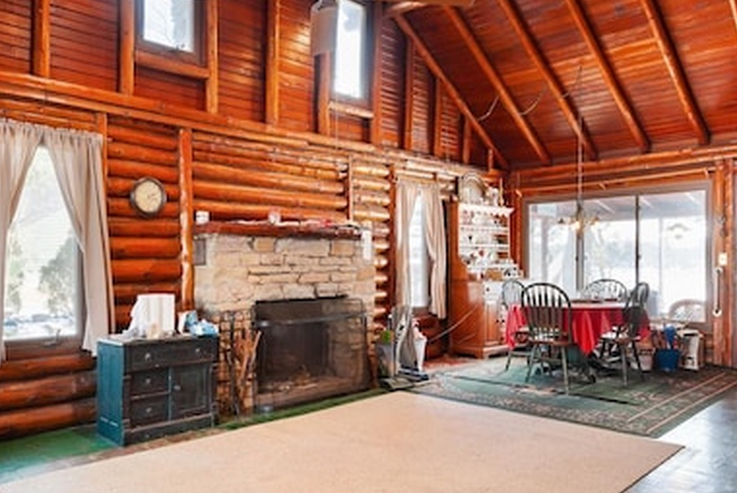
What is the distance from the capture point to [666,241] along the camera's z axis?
30.0 ft

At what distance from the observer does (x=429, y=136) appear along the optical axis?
902cm

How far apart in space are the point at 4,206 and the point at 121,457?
2170mm

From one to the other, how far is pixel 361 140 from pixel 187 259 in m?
3.08

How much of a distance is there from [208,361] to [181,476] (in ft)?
4.85

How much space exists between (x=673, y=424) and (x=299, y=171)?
4.50 meters

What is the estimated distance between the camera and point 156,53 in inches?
227

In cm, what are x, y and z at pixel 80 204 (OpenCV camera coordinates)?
(-247, -35, 505)

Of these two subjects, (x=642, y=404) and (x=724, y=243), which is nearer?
(x=642, y=404)

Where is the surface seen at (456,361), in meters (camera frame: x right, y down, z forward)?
(1.19, 1.60, 8.43)

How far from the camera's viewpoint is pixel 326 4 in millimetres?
4368

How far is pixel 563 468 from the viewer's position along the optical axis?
407 cm

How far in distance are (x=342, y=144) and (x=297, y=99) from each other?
0.79m

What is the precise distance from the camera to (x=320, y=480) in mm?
3754

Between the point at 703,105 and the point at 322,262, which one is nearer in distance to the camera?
the point at 322,262

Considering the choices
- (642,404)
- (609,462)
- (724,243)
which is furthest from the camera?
(724,243)

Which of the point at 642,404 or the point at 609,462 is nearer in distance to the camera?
the point at 609,462

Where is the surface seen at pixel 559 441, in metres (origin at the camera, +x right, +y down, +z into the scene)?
(1.43, 1.48, 4.68)

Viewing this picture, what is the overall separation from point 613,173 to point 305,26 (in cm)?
510

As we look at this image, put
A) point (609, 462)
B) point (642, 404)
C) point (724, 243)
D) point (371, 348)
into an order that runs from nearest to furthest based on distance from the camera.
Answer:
1. point (609, 462)
2. point (642, 404)
3. point (371, 348)
4. point (724, 243)

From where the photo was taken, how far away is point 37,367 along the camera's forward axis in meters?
4.82

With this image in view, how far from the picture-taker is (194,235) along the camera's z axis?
5.84 meters

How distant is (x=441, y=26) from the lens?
842cm
